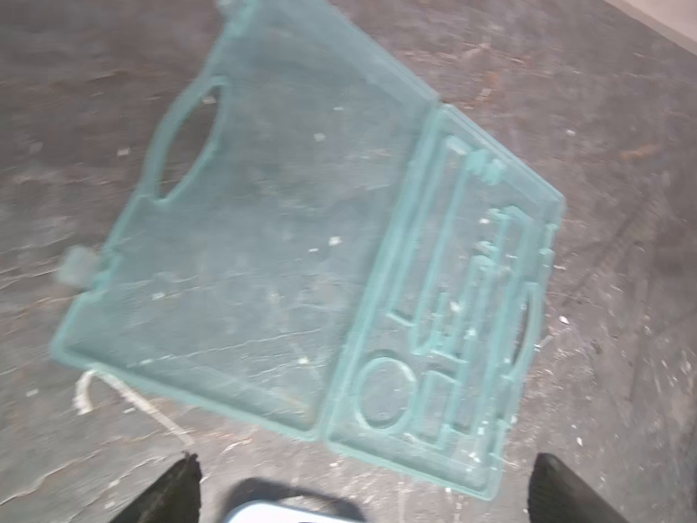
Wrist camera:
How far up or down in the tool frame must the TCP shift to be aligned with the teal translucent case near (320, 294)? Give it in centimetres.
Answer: 3.7 cm down.
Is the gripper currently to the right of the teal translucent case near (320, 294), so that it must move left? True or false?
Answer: true
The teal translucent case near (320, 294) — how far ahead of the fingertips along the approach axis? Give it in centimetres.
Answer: 15.8 cm forward.
